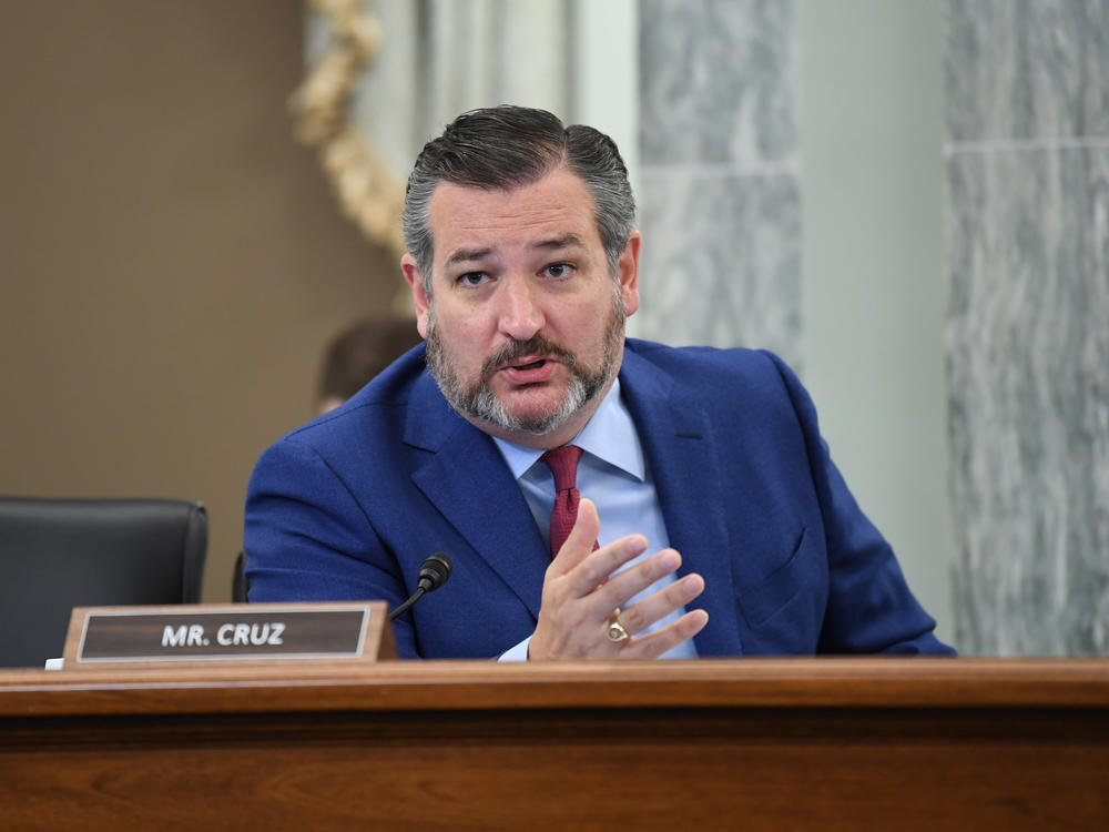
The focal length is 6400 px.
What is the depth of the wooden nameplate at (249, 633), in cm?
433.1
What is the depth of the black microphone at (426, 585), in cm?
446.6
